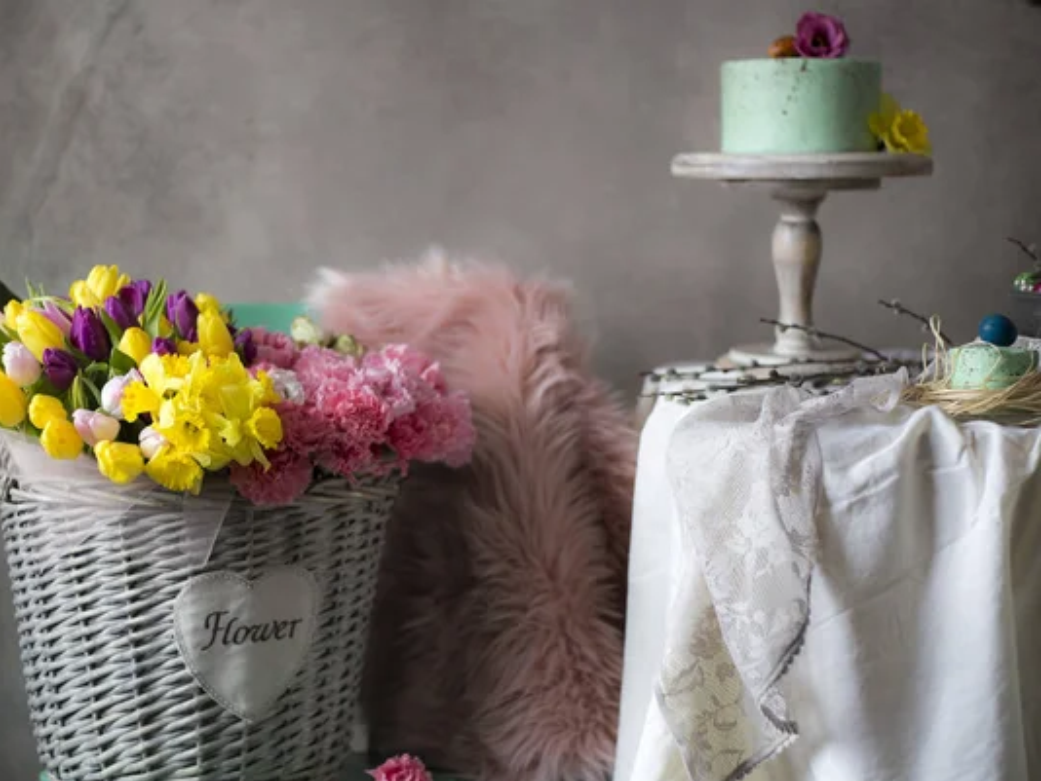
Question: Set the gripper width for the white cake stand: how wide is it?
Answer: 0.24 m

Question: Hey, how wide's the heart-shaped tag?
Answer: 0.11 m

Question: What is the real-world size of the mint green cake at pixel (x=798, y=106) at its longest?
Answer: 0.14 m

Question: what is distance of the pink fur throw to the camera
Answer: 2.16 m

